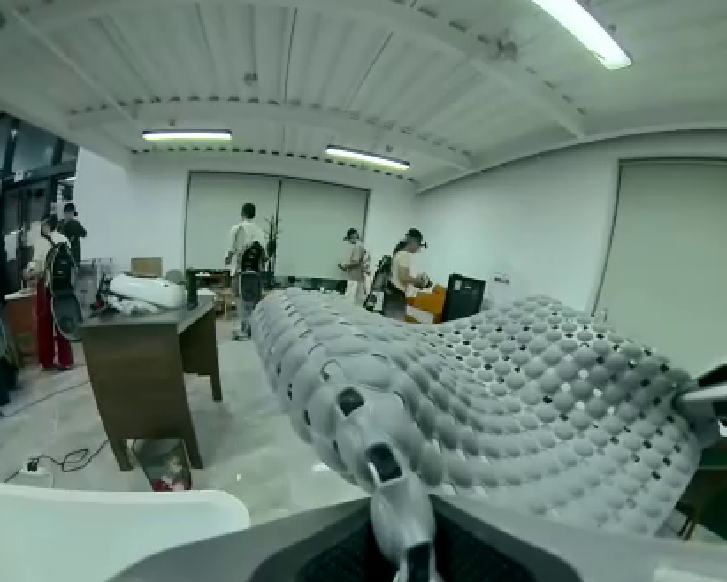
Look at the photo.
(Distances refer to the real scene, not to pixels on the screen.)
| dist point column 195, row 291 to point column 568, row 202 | 3.29 metres |
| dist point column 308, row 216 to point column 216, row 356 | 3.60 metres |
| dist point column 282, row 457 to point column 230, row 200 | 4.63 metres |
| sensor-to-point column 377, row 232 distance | 5.11 metres |
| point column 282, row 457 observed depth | 1.22 metres |
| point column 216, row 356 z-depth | 1.73 metres |
